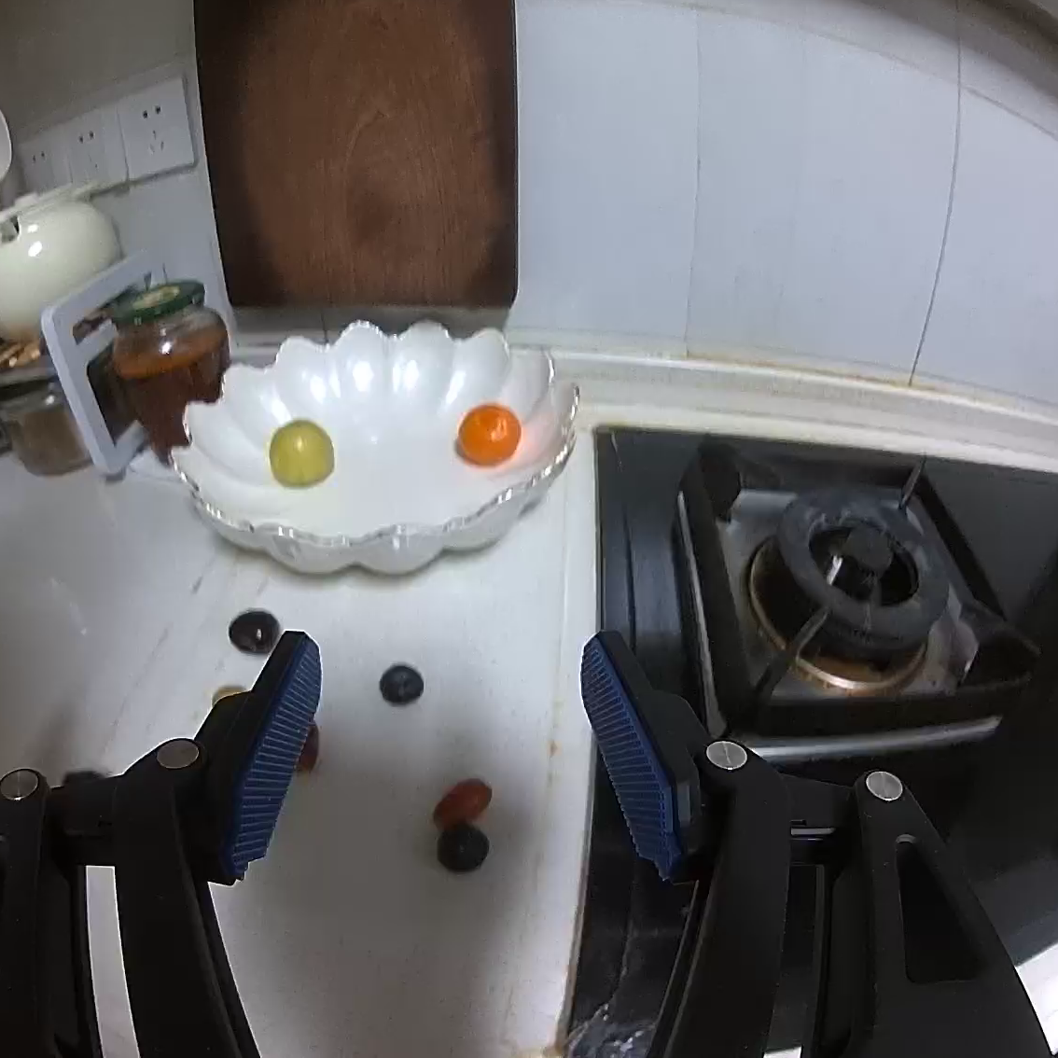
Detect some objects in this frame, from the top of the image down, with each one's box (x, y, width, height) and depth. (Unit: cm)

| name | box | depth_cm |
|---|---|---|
| white power socket | [116, 77, 81, 103] | 41.0 |
| white power socket | [59, 107, 69, 78] | 42.8 |
| white power socket | [21, 127, 49, 66] | 43.7 |
| glass jar | [110, 281, 120, 182] | 39.8 |
| white scalloped bowl | [173, 322, 405, 252] | 40.3 |
| orange cherry tomato | [457, 404, 65, 62] | 40.3 |
| green grape | [269, 420, 65, 68] | 39.6 |
| dark blueberry | [229, 610, 52, 46] | 29.5 |
| dark blueberry | [380, 663, 45, 42] | 27.4 |
| dark blueberry | [437, 822, 53, 51] | 20.4 |

